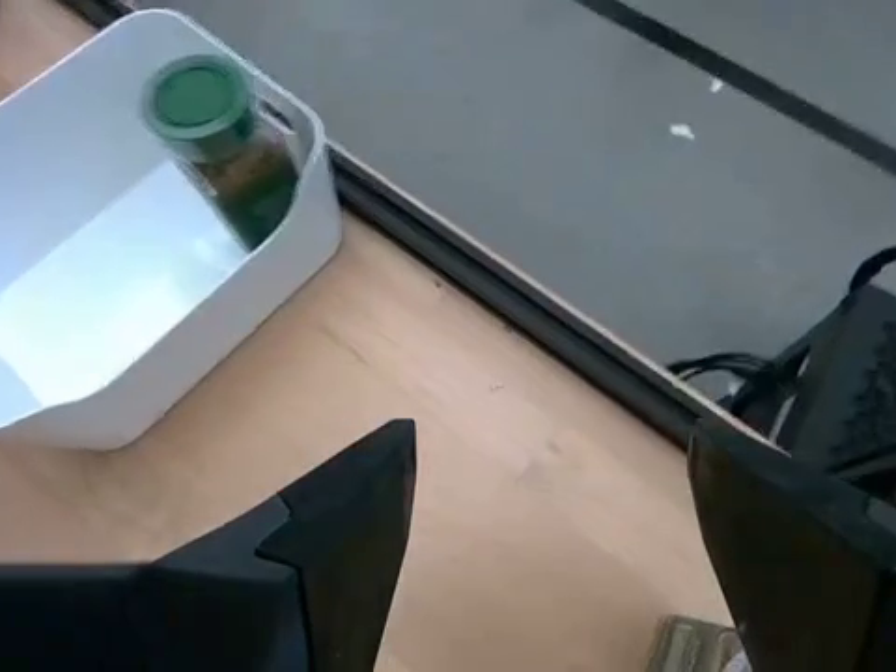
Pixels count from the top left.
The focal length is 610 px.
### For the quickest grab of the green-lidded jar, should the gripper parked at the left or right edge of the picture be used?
left

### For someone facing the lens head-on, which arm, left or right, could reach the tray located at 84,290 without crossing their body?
right

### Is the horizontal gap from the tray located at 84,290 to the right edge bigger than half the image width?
yes

